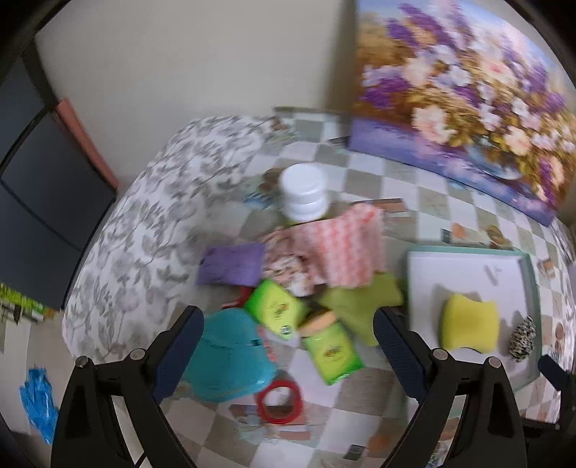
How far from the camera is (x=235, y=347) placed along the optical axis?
0.571ft

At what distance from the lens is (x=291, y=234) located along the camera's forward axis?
27.2 centimetres

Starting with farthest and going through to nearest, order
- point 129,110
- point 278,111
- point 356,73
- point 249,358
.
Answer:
point 129,110
point 278,111
point 356,73
point 249,358

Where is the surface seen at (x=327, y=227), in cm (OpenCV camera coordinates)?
(4.4, -2.2, 24.2)

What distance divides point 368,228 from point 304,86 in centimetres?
36.7

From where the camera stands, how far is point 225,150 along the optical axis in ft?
1.44

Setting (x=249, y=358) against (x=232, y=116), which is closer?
(x=249, y=358)

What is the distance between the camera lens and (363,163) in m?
0.37

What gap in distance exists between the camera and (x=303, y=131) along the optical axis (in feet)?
1.42

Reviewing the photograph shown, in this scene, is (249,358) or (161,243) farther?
(161,243)

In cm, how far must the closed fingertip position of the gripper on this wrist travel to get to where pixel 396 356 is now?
7.1

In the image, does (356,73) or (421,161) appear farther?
(421,161)

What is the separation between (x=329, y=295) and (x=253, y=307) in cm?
8.5

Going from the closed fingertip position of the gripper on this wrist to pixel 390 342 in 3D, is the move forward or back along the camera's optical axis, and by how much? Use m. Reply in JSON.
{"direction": "back", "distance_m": 0.041}

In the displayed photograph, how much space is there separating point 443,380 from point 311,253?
206 millimetres

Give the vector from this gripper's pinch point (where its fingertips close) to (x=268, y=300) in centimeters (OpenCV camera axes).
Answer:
(-2.1, 2.4, 11.3)

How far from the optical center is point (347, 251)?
9.41 inches

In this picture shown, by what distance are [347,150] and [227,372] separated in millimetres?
415

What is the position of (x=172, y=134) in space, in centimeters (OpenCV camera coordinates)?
(-42.0, -41.1, 65.3)

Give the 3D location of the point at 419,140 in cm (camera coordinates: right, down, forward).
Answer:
(24.4, -19.6, 32.0)

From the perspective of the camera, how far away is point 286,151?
41.2 cm

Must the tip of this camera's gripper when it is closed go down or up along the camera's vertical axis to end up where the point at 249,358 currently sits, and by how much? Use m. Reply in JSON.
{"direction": "down", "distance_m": 0.060}

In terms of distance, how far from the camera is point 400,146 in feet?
1.13

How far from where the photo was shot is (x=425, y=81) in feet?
0.78

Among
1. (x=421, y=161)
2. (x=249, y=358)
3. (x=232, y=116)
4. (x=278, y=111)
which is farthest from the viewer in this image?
(x=232, y=116)

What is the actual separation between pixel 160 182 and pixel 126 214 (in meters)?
0.11

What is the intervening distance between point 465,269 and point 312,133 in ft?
1.29
